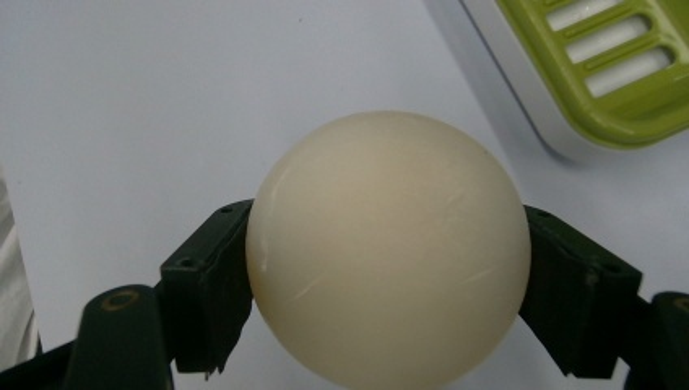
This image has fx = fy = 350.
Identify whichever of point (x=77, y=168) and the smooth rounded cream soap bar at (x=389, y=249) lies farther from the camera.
point (x=77, y=168)

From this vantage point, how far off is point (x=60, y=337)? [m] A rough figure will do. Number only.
0.15

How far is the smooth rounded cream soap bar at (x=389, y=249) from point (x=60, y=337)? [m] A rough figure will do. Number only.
0.17

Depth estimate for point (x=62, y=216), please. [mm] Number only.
164

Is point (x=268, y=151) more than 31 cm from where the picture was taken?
no

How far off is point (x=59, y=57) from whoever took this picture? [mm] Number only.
178

